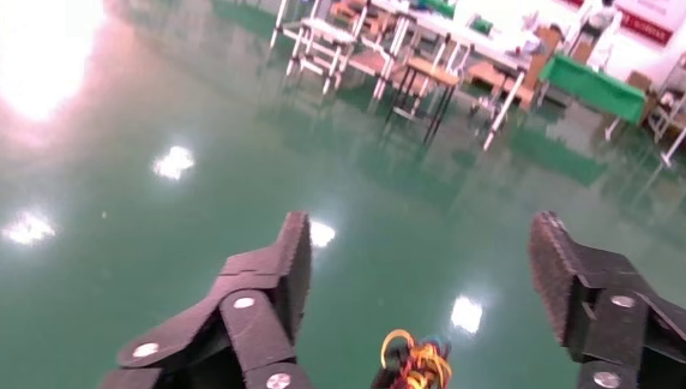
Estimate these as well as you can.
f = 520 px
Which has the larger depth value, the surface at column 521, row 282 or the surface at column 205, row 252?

the surface at column 521, row 282

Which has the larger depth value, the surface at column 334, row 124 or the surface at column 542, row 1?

the surface at column 542, row 1

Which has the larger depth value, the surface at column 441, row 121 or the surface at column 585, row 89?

the surface at column 585, row 89

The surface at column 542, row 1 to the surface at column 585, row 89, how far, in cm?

209 cm

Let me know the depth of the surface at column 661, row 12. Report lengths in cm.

651 cm

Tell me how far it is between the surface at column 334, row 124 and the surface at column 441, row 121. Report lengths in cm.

126 cm

